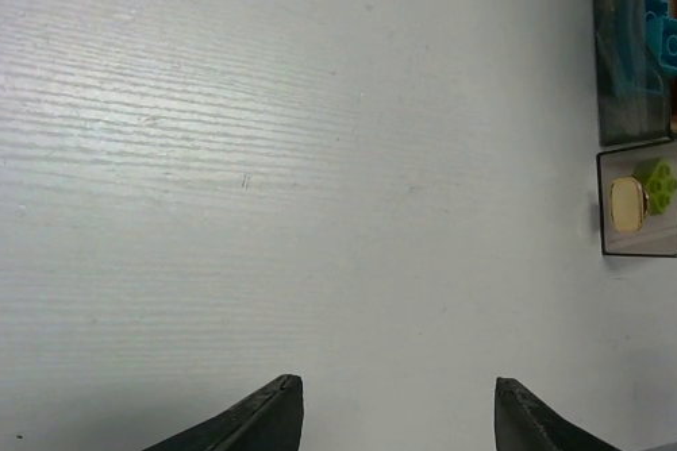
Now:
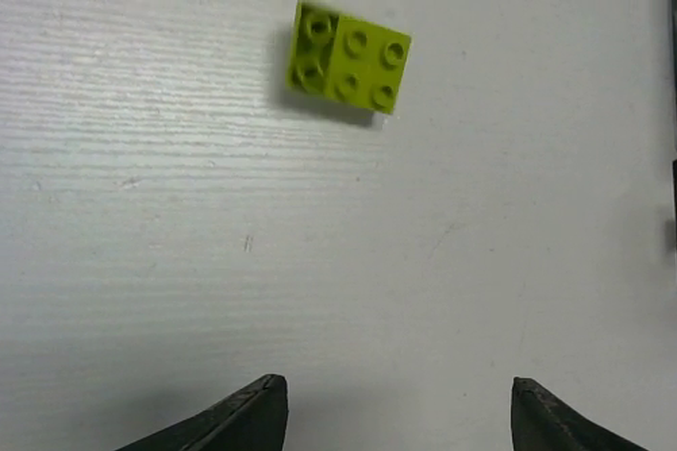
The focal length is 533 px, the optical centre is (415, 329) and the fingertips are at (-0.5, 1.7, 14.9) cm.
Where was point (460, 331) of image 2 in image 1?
[418, 277]
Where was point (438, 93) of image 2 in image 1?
[405, 77]
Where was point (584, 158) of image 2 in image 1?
[523, 143]
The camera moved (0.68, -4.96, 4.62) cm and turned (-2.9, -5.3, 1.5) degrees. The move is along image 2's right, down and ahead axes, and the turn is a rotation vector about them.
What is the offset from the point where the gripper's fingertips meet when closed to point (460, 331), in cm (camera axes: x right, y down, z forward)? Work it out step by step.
Match in image 1: (418, 277)
Lens distortion: small
Corrected for the turn = (418, 277) rotated by (2.9, 5.3, -1.5) degrees = (466, 249)
Parallax in y = 249 - 331 = -82 px
Pixels from centre = 249 - 329 = -80 px
Depth = (focal length · move down - pixels from centre · move ahead) / parallax = (533 · (-4.96) - (-80) · 4.62) / (-82) = (-2643.68 - (-369.6)) / (-82) = -2274.08 / (-82) = 27.7 cm
Right of the camera = (x - centre x) · depth / focal length = (460 - 415) · 27.7 / 533 = 2.3 cm
Down from the camera = (y - centre y) · depth / focal length = (331 - 329) · 27.7 / 533 = 0.1 cm
Offset = (right, down, depth) - fingertips = (2.3, 0.1, 27.7) - (-0.5, 1.7, 14.9) = (2.8, -1.6, 12.8) cm
Between the fingers? no
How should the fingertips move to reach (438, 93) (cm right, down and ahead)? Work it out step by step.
Match in image 1: (405, 77)
Lens distortion: small
Corrected for the turn = (405, 77) rotated by (2.9, 5.3, -1.5) degrees = (448, 42)
Parallax in y = 42 - 93 = -51 px
Pixels from centre = 42 - 329 = -287 px
Depth = (focal length · move down - pixels from centre · move ahead) / parallax = (533 · (-4.96) - (-287) · 4.62) / (-51) = (-2643.68 - (-1325.94)) / (-51) = -1317.74 / (-51) = 25.8 cm
Right of the camera = (x - centre x) · depth / focal length = (438 - 415) · 25.8 / 533 = 1.1 cm
Down from the camera = (y - centre y) · depth / focal length = (93 - 329) · 25.8 / 533 = -11.4 cm
Offset = (right, down, depth) - fingertips = (1.1, -11.4, 25.8) - (-0.5, 1.7, 14.9) = (1.6, -13.1, 10.9) cm
Between the fingers? no
